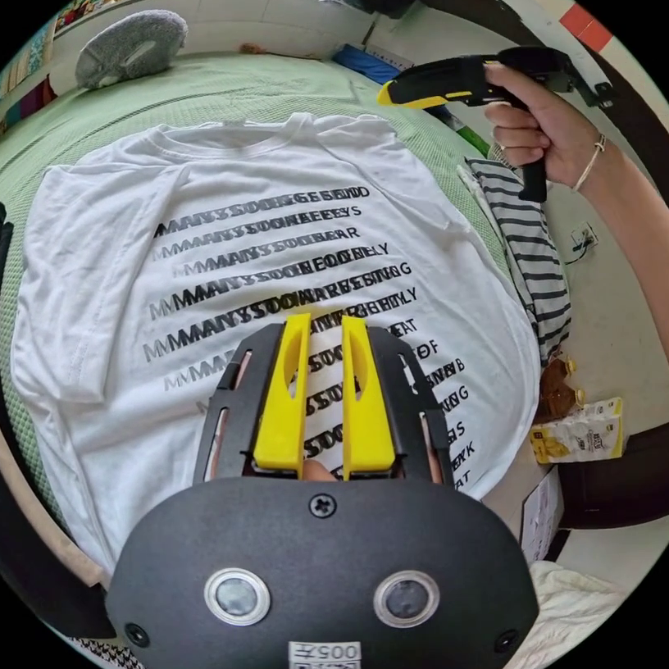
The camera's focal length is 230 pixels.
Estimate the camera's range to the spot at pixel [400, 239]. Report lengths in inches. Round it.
I'd say 11 in.
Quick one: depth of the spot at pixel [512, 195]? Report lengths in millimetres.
About 412 mm from the camera.
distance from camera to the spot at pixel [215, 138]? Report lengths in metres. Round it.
About 0.24 m from the camera.
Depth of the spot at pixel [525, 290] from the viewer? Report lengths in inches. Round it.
About 15 in from the camera.
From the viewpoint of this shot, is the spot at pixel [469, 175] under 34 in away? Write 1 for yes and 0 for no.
1
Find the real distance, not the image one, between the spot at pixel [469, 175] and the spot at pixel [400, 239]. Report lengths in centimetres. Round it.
Roughly 41 cm.
